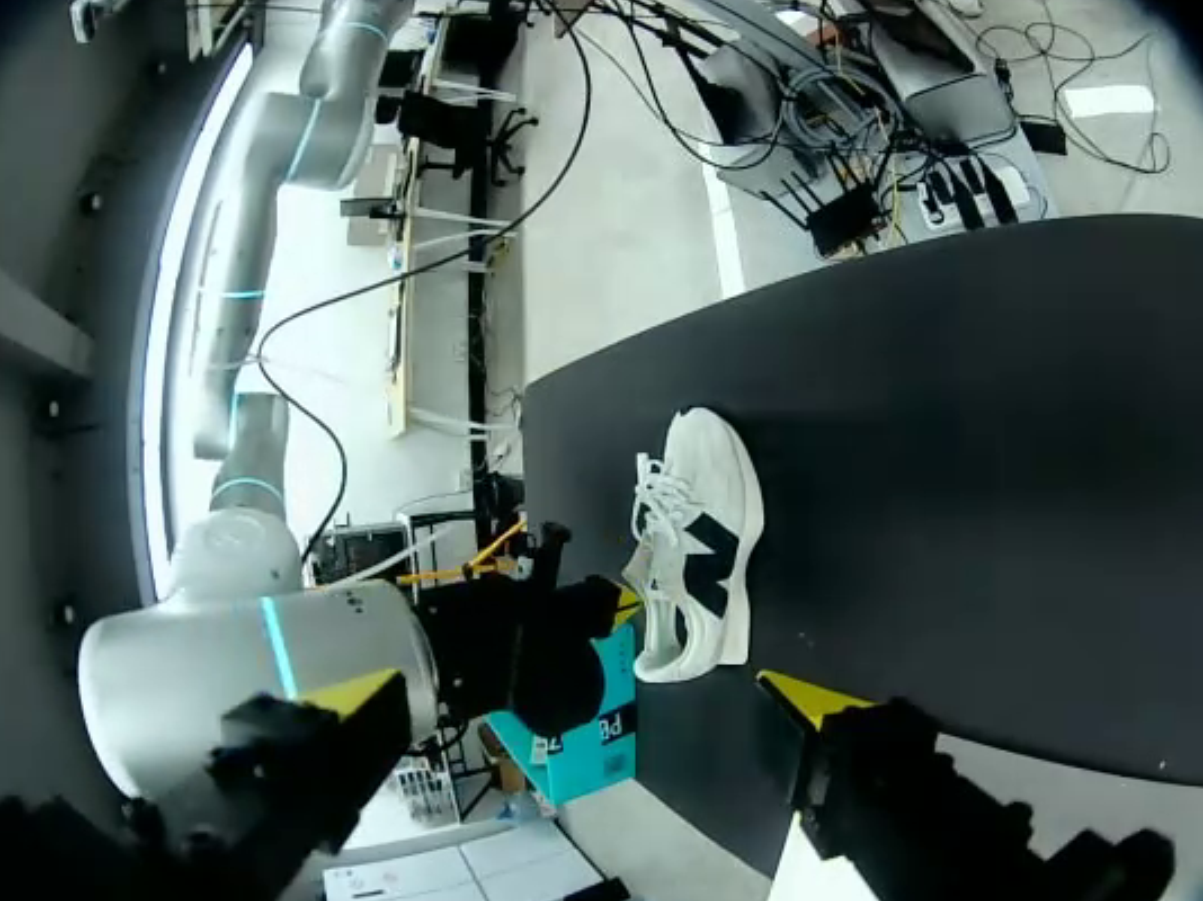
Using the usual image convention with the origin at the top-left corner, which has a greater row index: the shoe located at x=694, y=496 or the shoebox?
The shoebox
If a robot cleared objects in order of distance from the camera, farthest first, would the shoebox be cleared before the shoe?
Yes
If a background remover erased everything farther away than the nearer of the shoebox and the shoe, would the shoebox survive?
No
